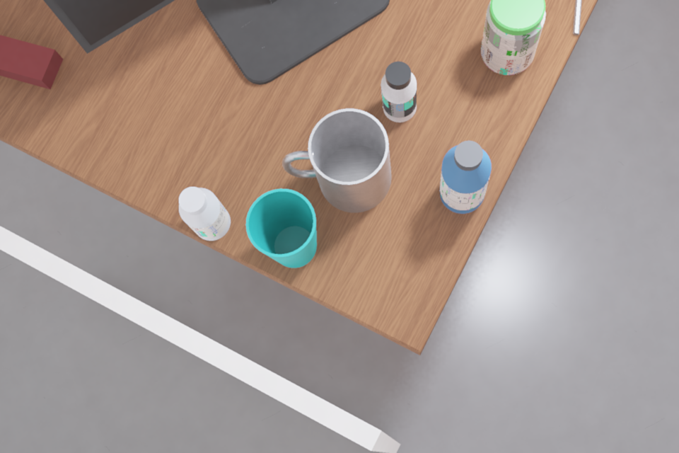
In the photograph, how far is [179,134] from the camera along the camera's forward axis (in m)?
1.103

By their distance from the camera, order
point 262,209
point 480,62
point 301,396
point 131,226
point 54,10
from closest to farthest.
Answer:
point 301,396, point 54,10, point 262,209, point 480,62, point 131,226

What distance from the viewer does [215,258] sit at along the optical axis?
1.843m

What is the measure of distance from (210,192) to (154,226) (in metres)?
0.909

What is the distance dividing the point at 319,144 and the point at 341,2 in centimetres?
22.7

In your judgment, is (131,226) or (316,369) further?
(131,226)

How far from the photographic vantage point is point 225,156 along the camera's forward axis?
3.575 ft

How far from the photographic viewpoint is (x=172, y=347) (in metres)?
1.801

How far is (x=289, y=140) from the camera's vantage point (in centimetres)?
108.8

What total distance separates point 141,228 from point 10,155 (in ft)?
1.186

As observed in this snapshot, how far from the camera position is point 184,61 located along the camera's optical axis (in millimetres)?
1129

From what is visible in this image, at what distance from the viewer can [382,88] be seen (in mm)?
1018

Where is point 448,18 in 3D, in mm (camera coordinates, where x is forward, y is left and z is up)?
(1112, -140, 269)

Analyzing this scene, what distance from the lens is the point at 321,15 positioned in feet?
3.668

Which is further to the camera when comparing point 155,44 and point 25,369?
point 25,369

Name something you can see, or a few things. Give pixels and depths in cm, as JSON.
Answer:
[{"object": "cup", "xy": [283, 227], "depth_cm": 104.9}, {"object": "bottle", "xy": [204, 213], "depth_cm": 98.5}]

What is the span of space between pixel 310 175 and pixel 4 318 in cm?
108.9

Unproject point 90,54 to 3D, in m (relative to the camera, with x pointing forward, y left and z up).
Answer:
(1.144, 0.331, 0.228)
